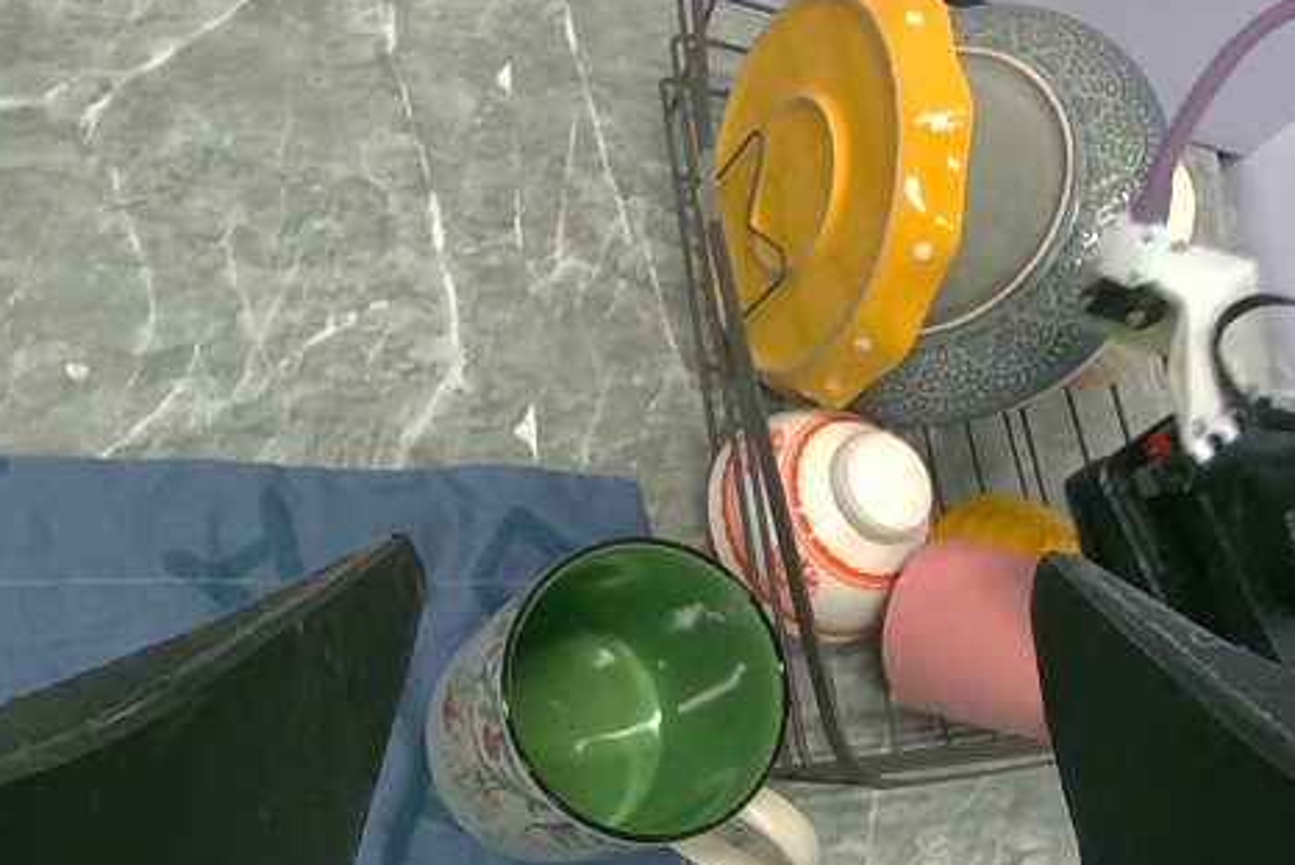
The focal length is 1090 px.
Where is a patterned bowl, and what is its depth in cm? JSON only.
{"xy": [1068, 120], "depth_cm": 48.1}
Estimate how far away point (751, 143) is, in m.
0.521
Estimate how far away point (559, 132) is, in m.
0.567
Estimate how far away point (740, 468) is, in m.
0.481
